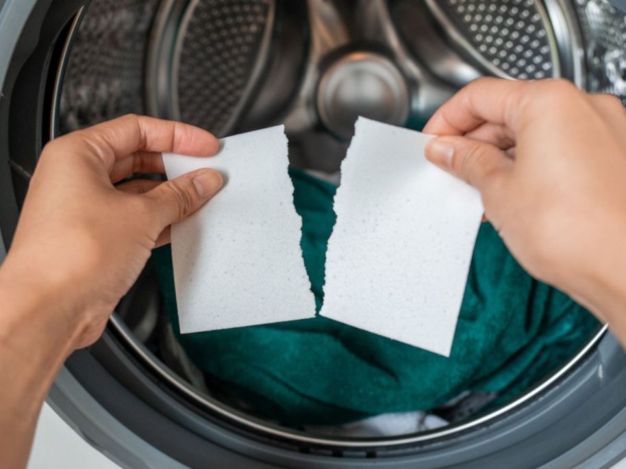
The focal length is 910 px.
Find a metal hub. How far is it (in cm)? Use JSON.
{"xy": [362, 92], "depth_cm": 80.5}
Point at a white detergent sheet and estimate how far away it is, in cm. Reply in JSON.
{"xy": [399, 241], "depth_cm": 58.1}
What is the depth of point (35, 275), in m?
0.501
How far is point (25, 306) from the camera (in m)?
0.491
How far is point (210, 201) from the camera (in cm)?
58.9
